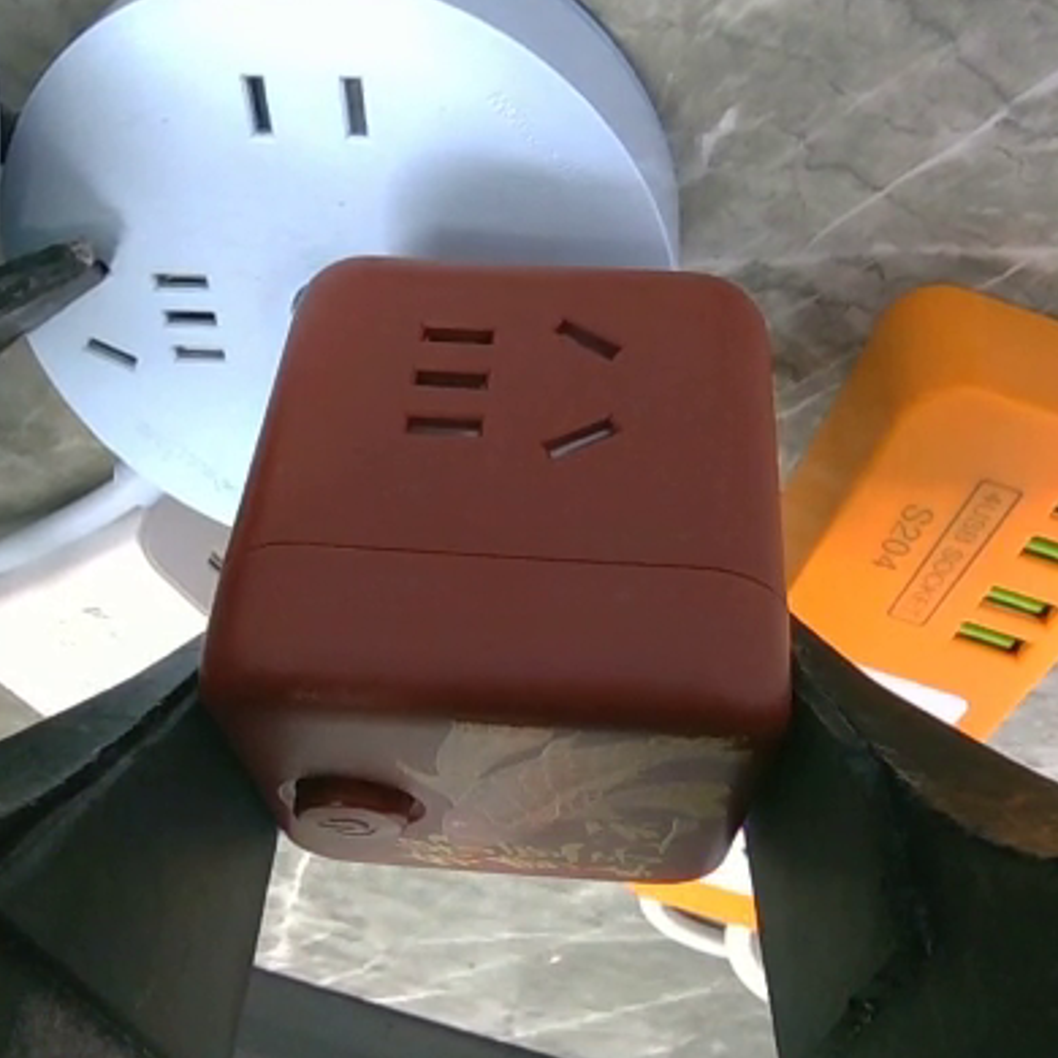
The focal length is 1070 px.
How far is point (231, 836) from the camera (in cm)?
11.6
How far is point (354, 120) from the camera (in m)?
0.137
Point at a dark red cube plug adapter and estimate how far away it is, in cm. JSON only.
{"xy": [500, 538], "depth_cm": 10.5}
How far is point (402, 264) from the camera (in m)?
0.125
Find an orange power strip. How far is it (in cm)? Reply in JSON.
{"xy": [975, 497], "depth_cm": 16.8}
